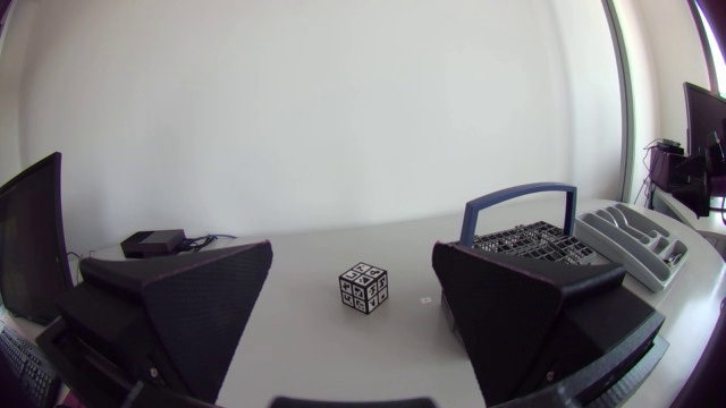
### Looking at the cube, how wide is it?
About 3.2 inches.

